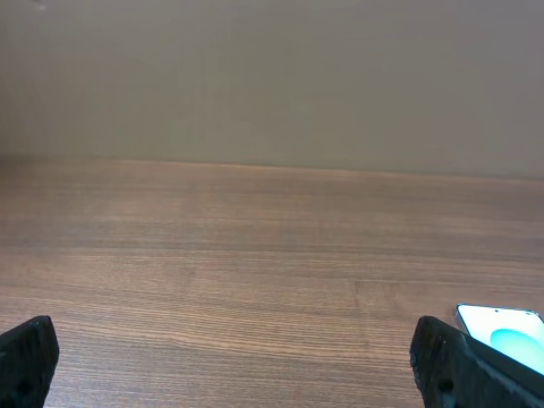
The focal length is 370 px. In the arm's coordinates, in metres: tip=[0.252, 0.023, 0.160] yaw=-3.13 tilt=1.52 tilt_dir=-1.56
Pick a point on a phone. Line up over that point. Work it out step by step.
Phone: pixel (511, 329)
Spot straight below the gripper: below the image
Gap right in the image ≈ 0.236 m
Gap up in the image ≈ 0.155 m
Image right, in the arm's axes = (cos(yaw), sin(yaw)) = (cos(-3.13), sin(-3.13)) = (-1.000, -0.012)
Image up, in the arm's axes = (-sin(yaw), cos(yaw)) = (0.012, -1.000)
Move = gap right × image right + gap up × image up = 0.236 × (-1.000, -0.012) + 0.155 × (0.012, -1.000) = (-0.234, -0.158) m
New position = tip + move = (0.252, 0.023) + (-0.234, -0.158) = (0.018, -0.135) m
Distance to move = √((-0.234)² + (-0.158)²) = 0.282 m
Lined up to begin with (within 0.02 m)? 0.282 ≥ 0.02, so no
